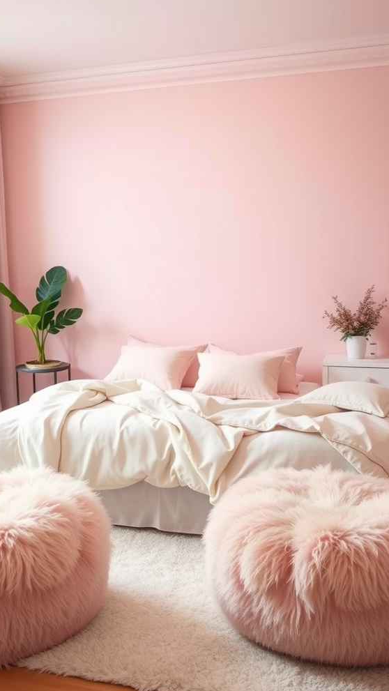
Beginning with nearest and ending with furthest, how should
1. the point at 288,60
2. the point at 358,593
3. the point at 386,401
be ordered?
1. the point at 358,593
2. the point at 386,401
3. the point at 288,60

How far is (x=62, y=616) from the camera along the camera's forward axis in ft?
6.49

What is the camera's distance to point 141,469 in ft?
9.47

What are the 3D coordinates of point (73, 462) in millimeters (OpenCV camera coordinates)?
(-562, 545, 3000)

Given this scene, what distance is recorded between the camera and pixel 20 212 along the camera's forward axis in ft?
17.1

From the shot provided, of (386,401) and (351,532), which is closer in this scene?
(351,532)

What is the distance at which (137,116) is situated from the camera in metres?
4.84

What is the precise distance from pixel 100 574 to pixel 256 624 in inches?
21.4

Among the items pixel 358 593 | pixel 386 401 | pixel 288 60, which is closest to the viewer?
pixel 358 593

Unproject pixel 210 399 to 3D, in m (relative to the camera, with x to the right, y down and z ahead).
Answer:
(0.08, 0.27, 3.17)

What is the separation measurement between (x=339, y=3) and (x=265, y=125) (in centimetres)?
101

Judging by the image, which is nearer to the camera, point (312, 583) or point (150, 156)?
point (312, 583)

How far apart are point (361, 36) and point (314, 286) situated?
1644 mm

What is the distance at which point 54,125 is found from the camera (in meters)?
5.05

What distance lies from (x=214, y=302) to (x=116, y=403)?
1.70 meters

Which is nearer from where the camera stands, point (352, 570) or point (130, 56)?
point (352, 570)

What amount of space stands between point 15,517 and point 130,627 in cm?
55

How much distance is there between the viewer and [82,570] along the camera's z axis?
80.3 inches

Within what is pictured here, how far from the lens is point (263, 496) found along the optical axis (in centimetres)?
211

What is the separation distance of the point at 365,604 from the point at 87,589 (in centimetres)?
86

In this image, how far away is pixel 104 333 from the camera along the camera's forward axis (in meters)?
5.07

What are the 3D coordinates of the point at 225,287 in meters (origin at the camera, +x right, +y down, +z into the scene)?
(0.23, -0.43, 4.76)

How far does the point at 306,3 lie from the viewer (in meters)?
3.71
